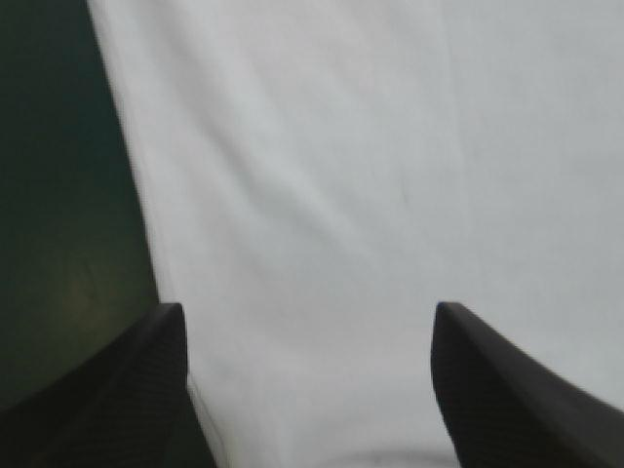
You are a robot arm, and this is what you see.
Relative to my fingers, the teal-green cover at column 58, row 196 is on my left.
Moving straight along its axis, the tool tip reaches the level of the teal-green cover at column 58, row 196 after 8 cm.
